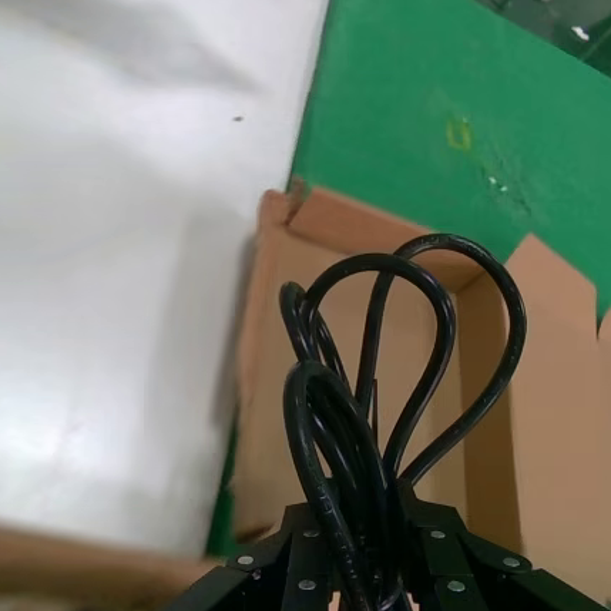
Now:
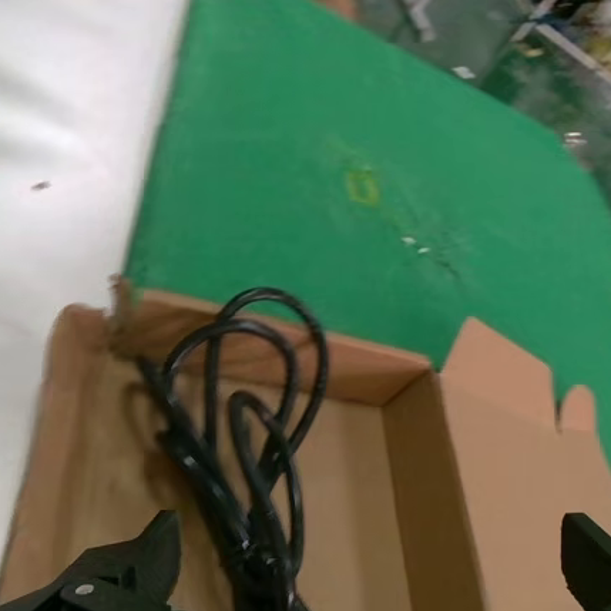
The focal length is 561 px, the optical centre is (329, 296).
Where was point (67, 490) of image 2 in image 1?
[262, 297]
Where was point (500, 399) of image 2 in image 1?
[547, 299]
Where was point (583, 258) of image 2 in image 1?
out of view
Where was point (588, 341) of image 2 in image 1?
out of view
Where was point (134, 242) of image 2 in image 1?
[295, 161]
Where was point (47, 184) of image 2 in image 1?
[241, 118]
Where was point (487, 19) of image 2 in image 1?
out of view
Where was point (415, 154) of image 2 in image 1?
[507, 112]
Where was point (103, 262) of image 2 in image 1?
[275, 173]
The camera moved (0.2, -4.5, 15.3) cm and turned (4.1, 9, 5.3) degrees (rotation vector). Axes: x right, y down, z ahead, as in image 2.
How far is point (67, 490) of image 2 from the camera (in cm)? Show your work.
In image 1: (262, 297)
Lens distortion: small
Corrected for the turn = (262, 297) rotated by (-4.1, -9, -5.3) degrees = (172, 349)
Parallax in y = 349 - 490 = -141 px
Pixels from centre = 349 - 296 = 53 px
Depth = (focal length * move down - pixels from centre * move ahead) / parallax = (561 * (-4.5) - 53 * 15.3) / (-141) = (-2524.5 - 810.9) / (-141) = -3335.4 / (-141) = 23.7 cm
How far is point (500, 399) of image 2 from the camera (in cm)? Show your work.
In image 1: (547, 299)
Lens distortion: small
Corrected for the turn = (547, 299) rotated by (-4.1, -9, -5.3) degrees = (452, 323)
Parallax in y = 323 - 399 = -76 px
Pixels from centre = 323 - 296 = 27 px
Depth = (focal length * move down - pixels from centre * move ahead) / parallax = (561 * (-4.5) - 27 * 15.3) / (-76) = (-2524.5 - 413.1) / (-76) = -2937.6 / (-76) = 38.7 cm
